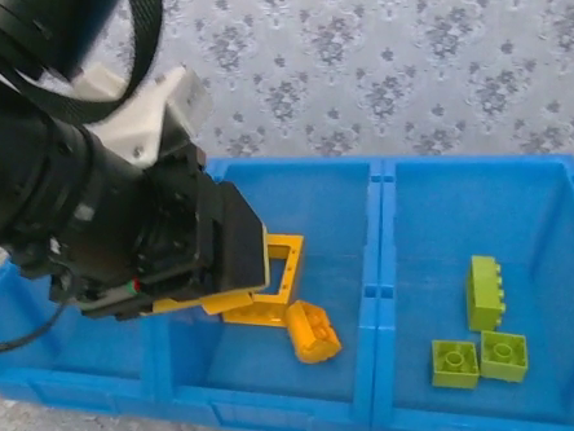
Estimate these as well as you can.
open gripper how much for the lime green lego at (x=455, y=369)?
Looks like 3.3 centimeters.
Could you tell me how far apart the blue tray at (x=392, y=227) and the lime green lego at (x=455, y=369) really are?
Roughly 12.2 centimeters.
